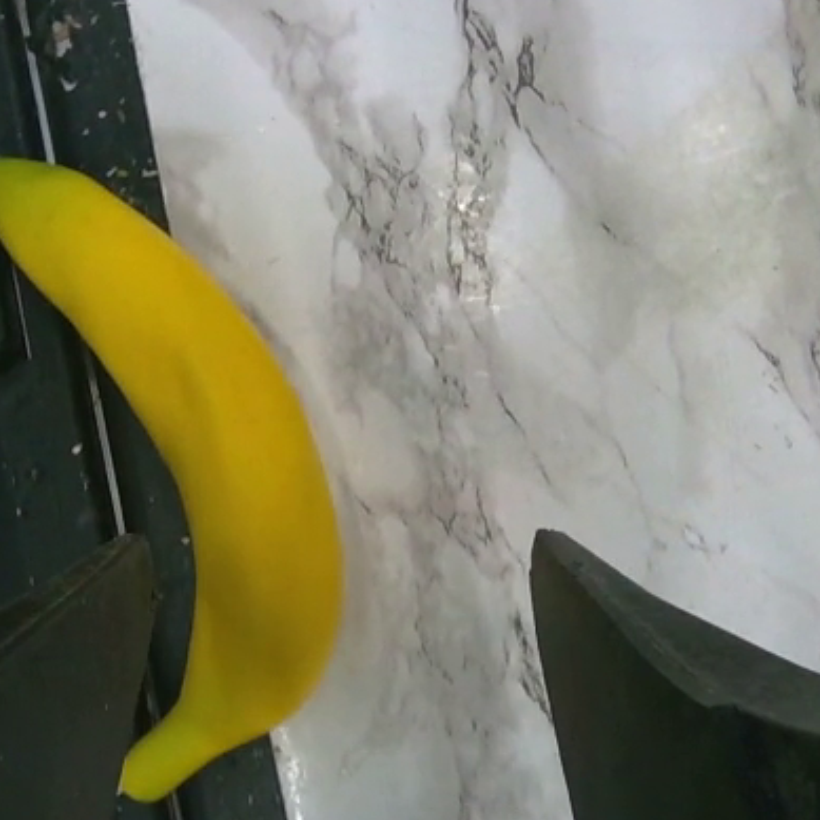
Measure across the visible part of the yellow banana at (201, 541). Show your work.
Physical size ≈ 13.0 cm
Edges: (118, 198), (249, 739)
Apparent size = √((249 − 118)² + (739 − 198)²) = 557 px
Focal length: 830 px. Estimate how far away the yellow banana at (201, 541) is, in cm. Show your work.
Depth = focal length × physical size / apparent size = 830 × 13.0 / 557 = 19.4 cm
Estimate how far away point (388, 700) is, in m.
0.206
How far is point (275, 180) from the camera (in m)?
0.218
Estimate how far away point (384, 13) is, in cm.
22.0
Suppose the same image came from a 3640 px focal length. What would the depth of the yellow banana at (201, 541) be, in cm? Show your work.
Depth = focal length × physical size / apparent size = 3640 × 13.0 / 557 = 85.0 cm
